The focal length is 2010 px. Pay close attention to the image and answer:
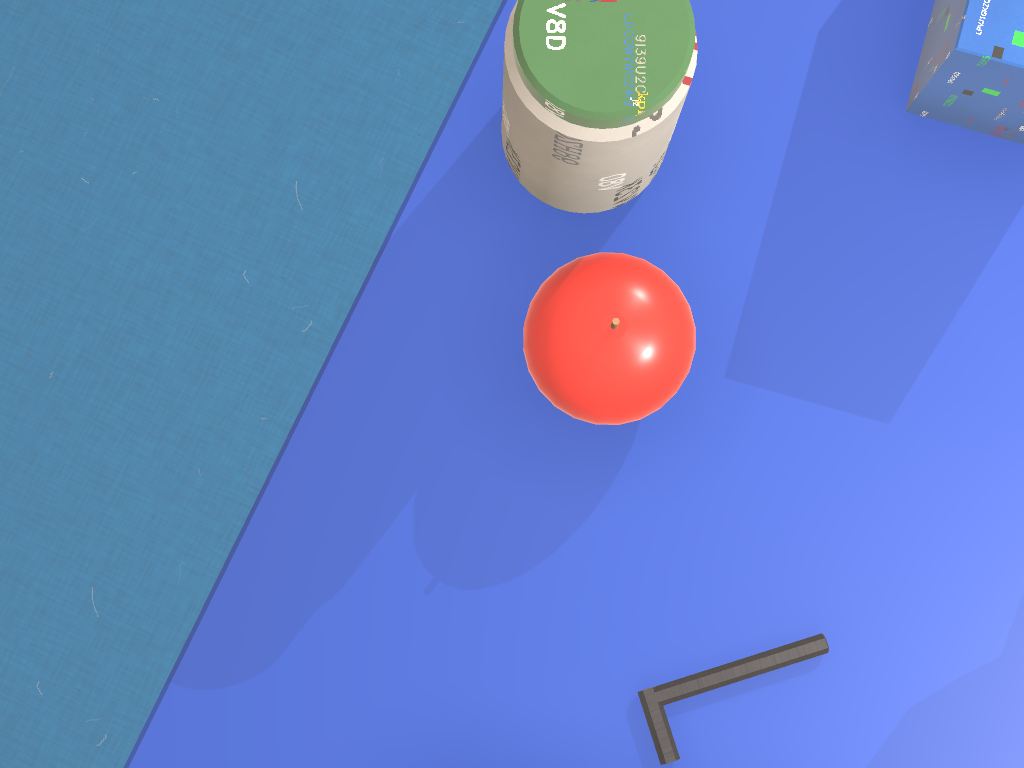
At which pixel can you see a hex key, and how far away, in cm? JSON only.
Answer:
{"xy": [714, 681], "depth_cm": 74.9}

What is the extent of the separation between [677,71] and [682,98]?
0.067 ft

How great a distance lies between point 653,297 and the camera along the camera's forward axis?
0.720 metres

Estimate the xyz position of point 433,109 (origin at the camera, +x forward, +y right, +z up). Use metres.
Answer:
(1.599, -0.062, 0.218)

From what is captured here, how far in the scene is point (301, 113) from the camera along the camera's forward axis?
5.239 feet

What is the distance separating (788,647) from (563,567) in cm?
8.9

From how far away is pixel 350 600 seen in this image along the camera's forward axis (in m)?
0.758

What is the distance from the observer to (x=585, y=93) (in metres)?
0.646

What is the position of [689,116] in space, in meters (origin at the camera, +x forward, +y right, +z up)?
(0.785, 0.069, 0.104)

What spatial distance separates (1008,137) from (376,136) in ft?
2.866

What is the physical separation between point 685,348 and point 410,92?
912 millimetres

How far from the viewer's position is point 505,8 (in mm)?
789

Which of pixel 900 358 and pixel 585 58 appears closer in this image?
pixel 585 58

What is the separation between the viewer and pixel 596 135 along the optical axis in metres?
0.663

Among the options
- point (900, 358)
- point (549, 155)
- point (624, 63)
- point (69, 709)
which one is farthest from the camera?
point (69, 709)

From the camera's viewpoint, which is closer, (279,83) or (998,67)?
(998,67)

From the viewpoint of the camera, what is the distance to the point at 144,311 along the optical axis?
157.4 centimetres

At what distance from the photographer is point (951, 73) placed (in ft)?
2.391
